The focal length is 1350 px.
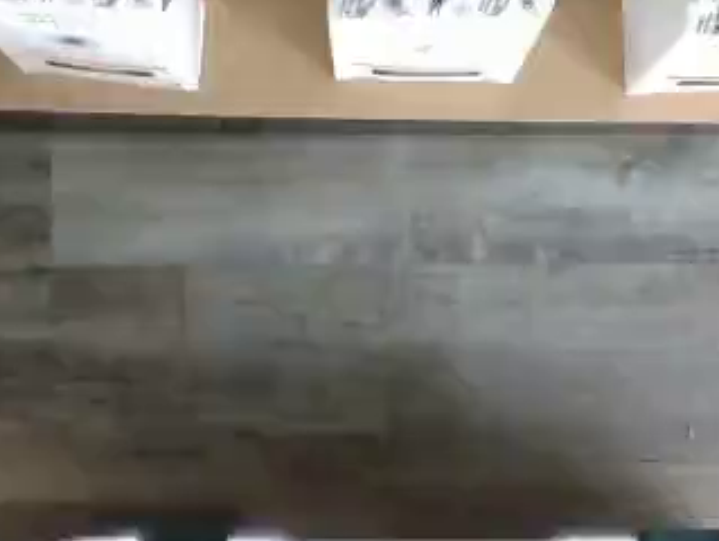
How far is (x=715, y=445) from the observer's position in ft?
3.224

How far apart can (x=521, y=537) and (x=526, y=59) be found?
1.108ft

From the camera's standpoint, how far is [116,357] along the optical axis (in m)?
0.988

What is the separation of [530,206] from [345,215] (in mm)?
135

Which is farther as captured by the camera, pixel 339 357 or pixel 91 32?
pixel 339 357

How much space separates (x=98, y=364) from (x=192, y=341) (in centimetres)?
7.1

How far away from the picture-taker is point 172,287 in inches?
39.05

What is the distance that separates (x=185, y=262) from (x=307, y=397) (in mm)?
133

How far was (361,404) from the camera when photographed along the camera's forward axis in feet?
3.231

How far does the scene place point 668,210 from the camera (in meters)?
0.997

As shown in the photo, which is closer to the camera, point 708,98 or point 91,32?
point 91,32

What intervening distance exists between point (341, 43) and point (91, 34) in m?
0.148

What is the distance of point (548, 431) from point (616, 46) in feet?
0.898

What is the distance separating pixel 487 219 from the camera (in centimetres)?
99.6

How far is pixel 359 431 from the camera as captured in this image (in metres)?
0.983

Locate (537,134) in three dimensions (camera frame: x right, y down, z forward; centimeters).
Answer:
(12.9, -9.9, 100.1)

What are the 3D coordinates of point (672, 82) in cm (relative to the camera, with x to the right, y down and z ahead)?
(20.1, -12.0, 88.9)

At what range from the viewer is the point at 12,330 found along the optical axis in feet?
3.247

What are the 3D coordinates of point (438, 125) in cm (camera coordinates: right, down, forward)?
(5.7, -10.5, 100.0)

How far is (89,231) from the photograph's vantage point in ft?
3.266
